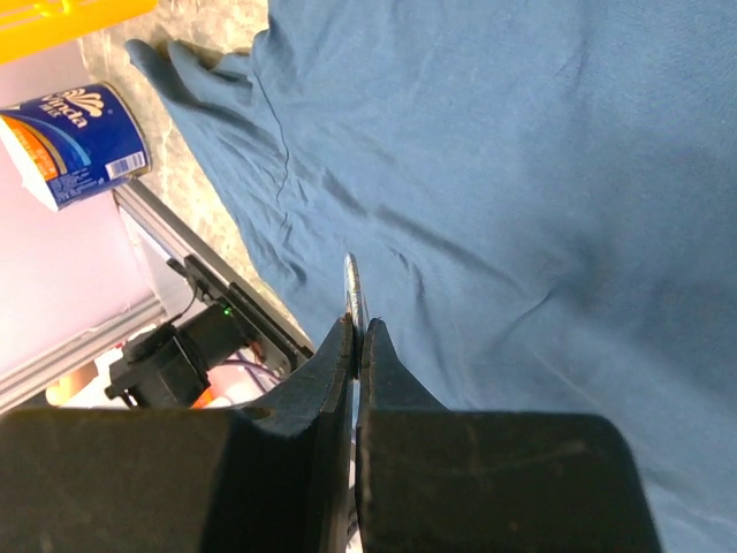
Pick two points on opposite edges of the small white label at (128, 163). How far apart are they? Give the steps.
Physical size ≈ 4.0 cm
Edges: (107, 173), (144, 157)
Apparent size = sqrt((144 - 107)^2 + (173 - 157)^2) = 40 px
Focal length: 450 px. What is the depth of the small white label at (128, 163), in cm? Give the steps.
Depth = focal length * physical size / apparent size = 450 * 4.0 / 40 = 45.0 cm
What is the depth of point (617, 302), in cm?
19.0
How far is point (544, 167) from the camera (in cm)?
18.2
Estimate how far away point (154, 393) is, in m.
0.448
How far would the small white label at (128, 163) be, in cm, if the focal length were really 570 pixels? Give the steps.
Depth = focal length * physical size / apparent size = 570 * 4.0 / 40 = 57.0 cm
